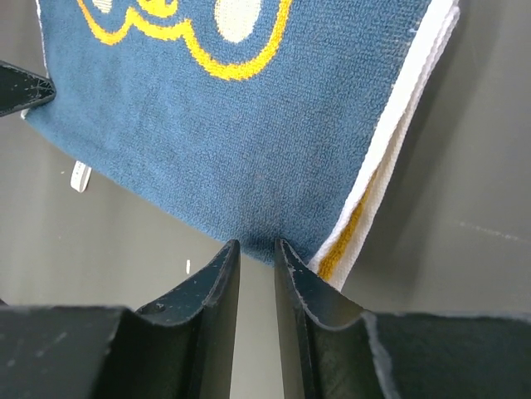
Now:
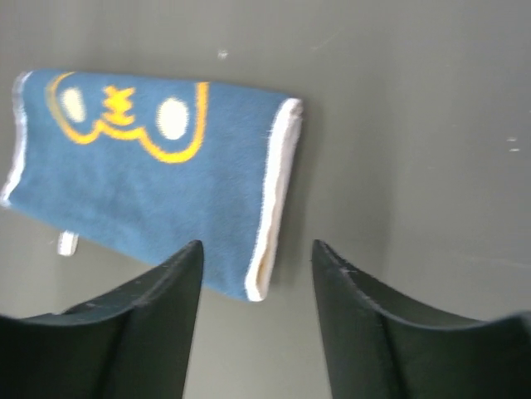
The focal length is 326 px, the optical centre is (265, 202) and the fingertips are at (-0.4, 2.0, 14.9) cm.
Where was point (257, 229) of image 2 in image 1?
[343, 199]
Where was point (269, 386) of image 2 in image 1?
out of view
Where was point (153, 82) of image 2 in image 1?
out of view
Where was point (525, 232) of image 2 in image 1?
out of view
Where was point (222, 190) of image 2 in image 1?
[298, 129]
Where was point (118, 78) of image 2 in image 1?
out of view
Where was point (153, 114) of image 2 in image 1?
[208, 1]
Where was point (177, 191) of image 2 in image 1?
[229, 123]
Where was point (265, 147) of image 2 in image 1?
[393, 60]
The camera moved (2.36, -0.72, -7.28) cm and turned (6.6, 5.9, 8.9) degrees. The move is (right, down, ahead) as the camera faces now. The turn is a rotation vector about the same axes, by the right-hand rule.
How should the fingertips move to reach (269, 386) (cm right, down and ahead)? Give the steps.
Same point in image 1: out of view, so can't triangulate
Estimated depth ~ 21.3 cm
Right of the camera = (x - centre x) * depth / focal length = (269 - 265) * 21.3 / 326 = 0.3 cm
Down from the camera = (y - centre y) * depth / focal length = (386 - 202) * 21.3 / 326 = 12.0 cm
Offset = (right, down, depth) - fingertips = (0.3, 12.0, 21.3) - (-0.4, 2.0, 14.9) = (0.7, 10.0, 6.4) cm
Between the fingers? no
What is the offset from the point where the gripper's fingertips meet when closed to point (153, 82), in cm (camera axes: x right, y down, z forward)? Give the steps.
Same point in image 1: out of view, so can't triangulate
Estimated depth ~ 22.4 cm
Right of the camera = (x - centre x) * depth / focal length = (153 - 265) * 22.4 / 326 = -7.7 cm
Down from the camera = (y - centre y) * depth / focal length = (82 - 202) * 22.4 / 326 = -8.2 cm
Offset = (right, down, depth) - fingertips = (-7.7, -8.2, 22.4) - (-0.4, 2.0, 14.9) = (-7.3, -10.2, 7.5) cm
Between the fingers? no
